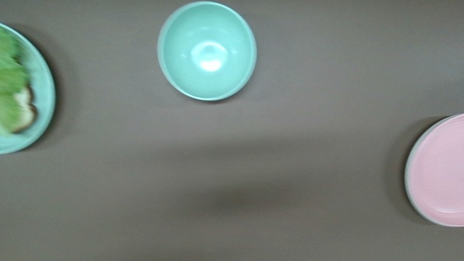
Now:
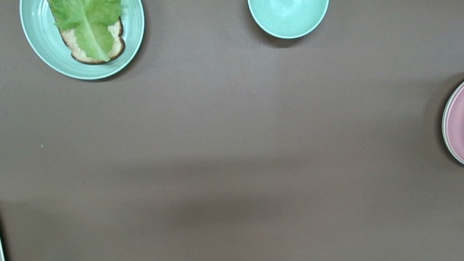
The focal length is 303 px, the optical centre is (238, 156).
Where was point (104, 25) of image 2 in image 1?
[8, 94]
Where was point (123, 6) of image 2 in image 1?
[32, 71]
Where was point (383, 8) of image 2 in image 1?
[327, 51]
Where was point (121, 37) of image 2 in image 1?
[32, 104]
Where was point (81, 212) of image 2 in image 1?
out of view
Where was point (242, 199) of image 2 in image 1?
out of view
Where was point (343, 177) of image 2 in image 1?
[297, 239]
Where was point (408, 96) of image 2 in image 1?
[364, 146]
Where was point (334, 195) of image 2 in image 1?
[288, 260]
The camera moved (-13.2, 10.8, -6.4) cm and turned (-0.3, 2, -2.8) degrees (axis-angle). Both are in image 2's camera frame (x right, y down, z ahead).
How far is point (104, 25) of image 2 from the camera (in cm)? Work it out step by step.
In image 1: (8, 94)
Lens distortion: small
With the camera's turn undone = (8, 94) rotated by (0.3, -2, 2.8) degrees = (-6, 79)
Disparity in x = -6 - 104 = -110 px
Pixels from centre = -6 - 238 = -244 px
Depth = (focal length · move right - pixels from centre · move ahead) / disparity = (303 · (-13.2) - (-244) · (-6.4)) / (-110) = (-3999.6 - 1561.6) / (-110) = -5561.2 / (-110) = 50.6 cm
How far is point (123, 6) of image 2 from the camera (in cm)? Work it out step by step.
In image 1: (32, 71)
Lens distortion: small
With the camera's turn undone = (32, 71) rotated by (0.3, -2, 2.8) degrees = (20, 57)
Disparity in x = 20 - 123 = -103 px
Pixels from centre = 20 - 238 = -218 px
Depth = (focal length · move right - pixels from centre · move ahead) / disparity = (303 · (-13.2) - (-218) · (-6.4)) / (-103) = (-3999.6 - 1395.2) / (-103) = -5394.8 / (-103) = 52.4 cm
